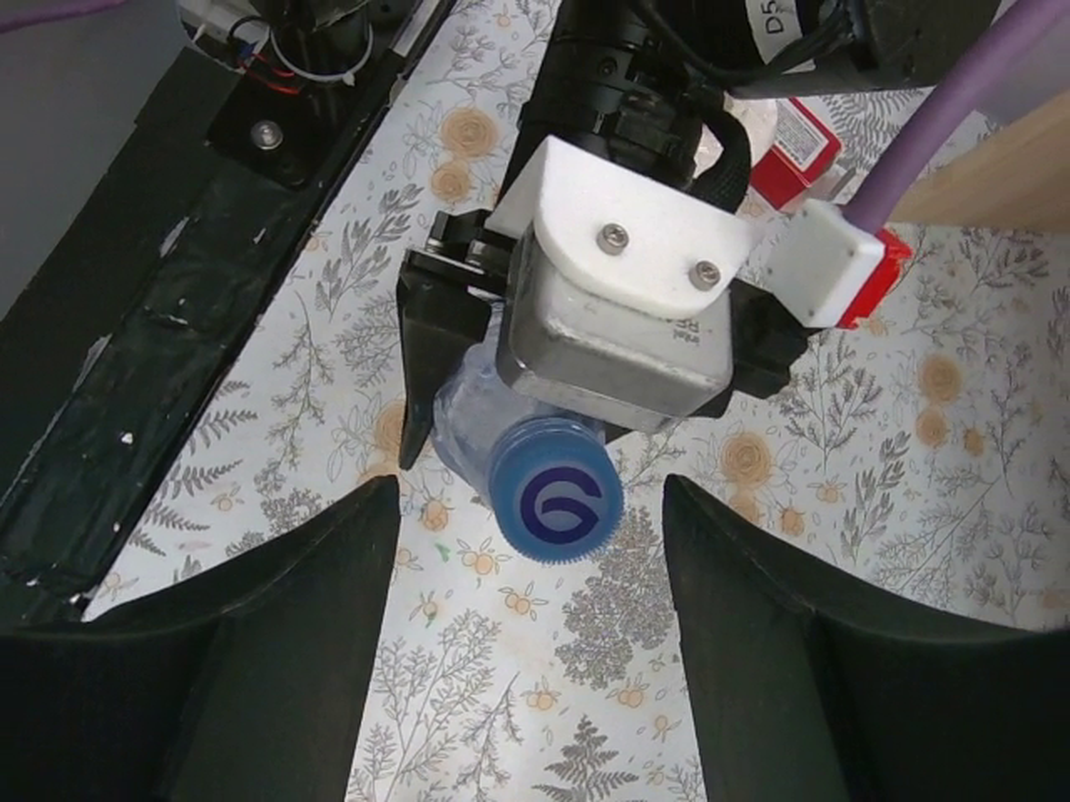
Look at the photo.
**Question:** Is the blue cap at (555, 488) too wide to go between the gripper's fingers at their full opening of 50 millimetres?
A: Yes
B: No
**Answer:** B: No

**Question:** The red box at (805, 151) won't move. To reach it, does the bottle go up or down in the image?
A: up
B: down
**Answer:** A: up

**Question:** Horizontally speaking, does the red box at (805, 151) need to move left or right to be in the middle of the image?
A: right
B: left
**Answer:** B: left

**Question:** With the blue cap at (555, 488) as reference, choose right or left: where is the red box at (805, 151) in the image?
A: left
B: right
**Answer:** B: right

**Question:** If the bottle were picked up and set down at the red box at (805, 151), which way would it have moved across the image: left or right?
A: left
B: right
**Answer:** B: right

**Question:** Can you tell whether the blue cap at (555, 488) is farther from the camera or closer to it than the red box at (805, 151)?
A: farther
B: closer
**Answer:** B: closer

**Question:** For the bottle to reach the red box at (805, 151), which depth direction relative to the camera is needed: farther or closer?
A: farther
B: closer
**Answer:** A: farther

